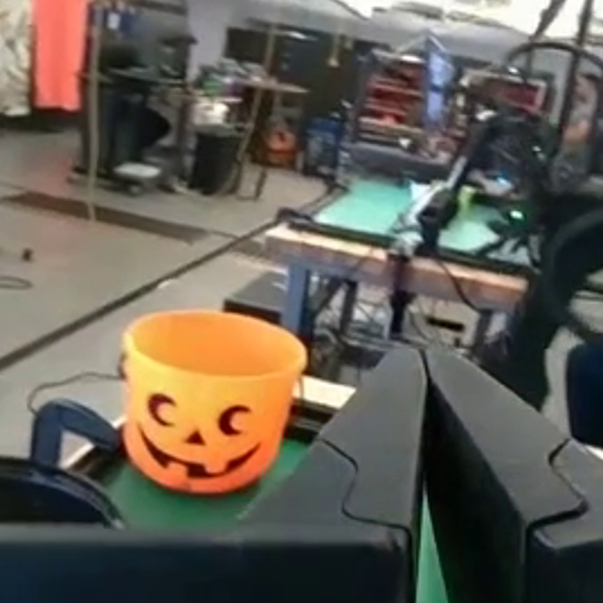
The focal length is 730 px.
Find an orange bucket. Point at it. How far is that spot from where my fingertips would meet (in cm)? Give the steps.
Where the fingertips would meet: pixel (427, 383), depth ≈ 11.0 cm
Orange bucket: pixel (208, 410), depth ≈ 64.7 cm
Ahead = object depth − fingertip depth = 64.7 − 11.0 = 53.7 cm
Right of the fingertips ≈ -14.5 cm
Down from the fingertips ≈ 11.8 cm
Distance = √(ahead² + right² + down²) = √(53.7² + (-14.5)² + 11.8²) = 56.9 cm
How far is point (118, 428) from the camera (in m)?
0.723
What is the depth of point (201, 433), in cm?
65.3
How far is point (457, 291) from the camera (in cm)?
185.1
